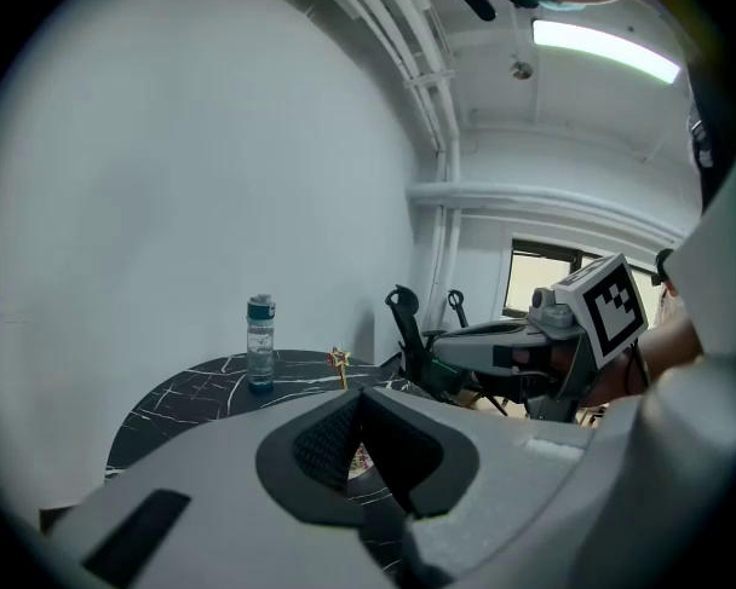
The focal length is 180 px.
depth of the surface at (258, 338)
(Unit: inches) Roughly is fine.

About 16 inches from the camera.

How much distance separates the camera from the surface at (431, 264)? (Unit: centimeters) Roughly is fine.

Around 193 centimeters.

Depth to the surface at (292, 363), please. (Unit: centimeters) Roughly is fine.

I'd estimate 60 centimeters.

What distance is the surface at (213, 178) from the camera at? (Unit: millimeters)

The surface at (213, 178) sits about 455 millimeters away.

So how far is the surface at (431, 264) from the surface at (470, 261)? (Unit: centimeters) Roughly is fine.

The distance is about 46 centimeters.

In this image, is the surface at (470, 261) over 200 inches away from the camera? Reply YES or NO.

NO

